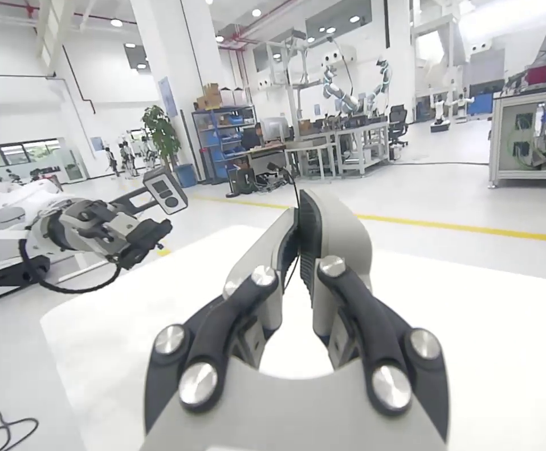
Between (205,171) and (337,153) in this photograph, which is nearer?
(337,153)

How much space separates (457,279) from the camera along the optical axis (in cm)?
47.8

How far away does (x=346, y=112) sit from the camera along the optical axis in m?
3.876

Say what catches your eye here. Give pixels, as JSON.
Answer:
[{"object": "zip tie", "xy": [292, 178]}]

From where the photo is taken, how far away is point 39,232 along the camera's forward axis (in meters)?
0.339

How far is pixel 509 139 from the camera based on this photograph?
2290mm

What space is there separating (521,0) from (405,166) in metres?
4.906

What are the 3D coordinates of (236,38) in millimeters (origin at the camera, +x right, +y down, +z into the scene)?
(-958, -5035, 6532)

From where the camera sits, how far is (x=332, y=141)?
405.5 cm

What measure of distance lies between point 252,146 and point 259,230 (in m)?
3.683

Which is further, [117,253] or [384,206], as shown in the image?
[384,206]

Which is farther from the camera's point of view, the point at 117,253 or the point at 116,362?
the point at 116,362

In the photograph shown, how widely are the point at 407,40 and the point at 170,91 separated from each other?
17.589ft

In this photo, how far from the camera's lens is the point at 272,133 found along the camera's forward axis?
420.9 centimetres

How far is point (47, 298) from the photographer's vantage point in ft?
7.971

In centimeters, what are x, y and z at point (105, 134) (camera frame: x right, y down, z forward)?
(-427.6, -239.3, 684.1)

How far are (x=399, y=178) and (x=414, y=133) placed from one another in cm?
374.7

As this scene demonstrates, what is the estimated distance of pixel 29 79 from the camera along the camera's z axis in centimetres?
633.5
